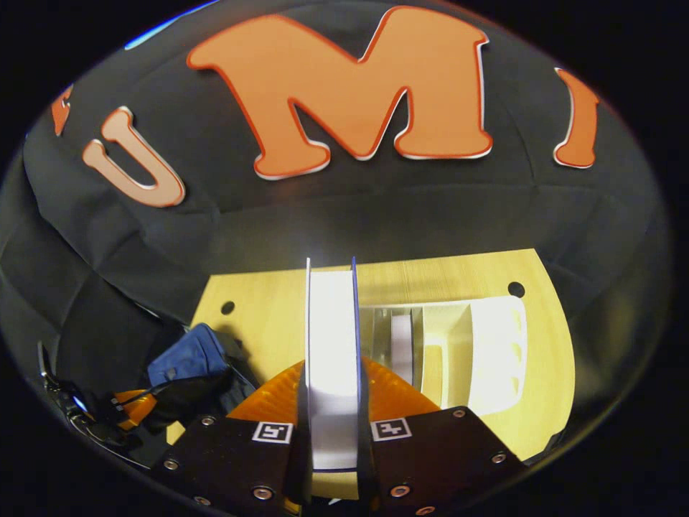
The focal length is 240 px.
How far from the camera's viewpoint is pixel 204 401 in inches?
13.15

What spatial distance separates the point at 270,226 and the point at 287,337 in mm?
309

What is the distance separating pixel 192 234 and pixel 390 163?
1.563 feet

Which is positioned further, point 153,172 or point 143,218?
point 143,218

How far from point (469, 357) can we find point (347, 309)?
0.305m

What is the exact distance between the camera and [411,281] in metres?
0.577

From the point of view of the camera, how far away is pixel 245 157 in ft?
0.927

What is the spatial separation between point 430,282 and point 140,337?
110.0cm

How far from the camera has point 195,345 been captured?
41.3 cm

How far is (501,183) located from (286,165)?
1.216ft

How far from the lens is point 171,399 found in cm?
26.2

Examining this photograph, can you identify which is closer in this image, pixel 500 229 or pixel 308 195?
pixel 308 195

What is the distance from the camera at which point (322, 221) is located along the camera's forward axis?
450 mm

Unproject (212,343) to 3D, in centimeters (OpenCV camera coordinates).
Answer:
(-29.3, 21.7, 41.8)

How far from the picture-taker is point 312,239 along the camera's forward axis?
1.676 ft

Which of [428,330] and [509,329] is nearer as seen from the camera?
[509,329]

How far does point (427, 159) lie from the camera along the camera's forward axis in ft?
0.965

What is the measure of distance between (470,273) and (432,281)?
0.381ft

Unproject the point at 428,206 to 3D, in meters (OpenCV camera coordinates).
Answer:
(0.157, -0.109, 0.395)

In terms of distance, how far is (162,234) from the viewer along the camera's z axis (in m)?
0.460

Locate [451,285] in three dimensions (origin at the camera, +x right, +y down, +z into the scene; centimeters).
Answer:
(27.8, 7.7, 54.7)
